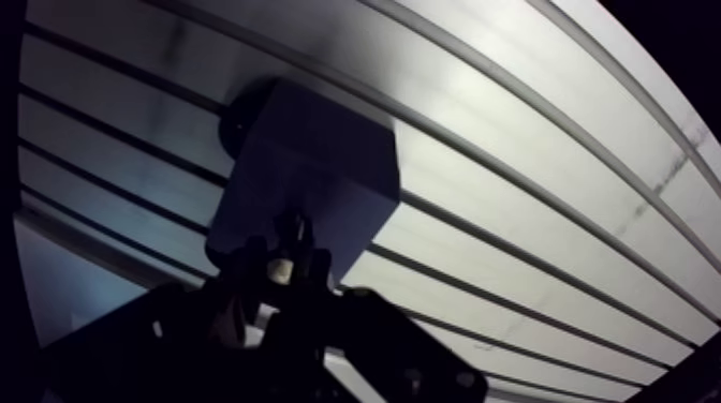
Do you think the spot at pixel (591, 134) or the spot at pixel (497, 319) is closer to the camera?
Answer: The spot at pixel (591, 134)
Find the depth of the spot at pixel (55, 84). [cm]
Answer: Approximately 22.1 cm
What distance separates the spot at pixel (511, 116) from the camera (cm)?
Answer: Approximately 23.1 cm
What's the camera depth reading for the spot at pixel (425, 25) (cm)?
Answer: Approximately 20.8 cm
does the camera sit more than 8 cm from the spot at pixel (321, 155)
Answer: Yes
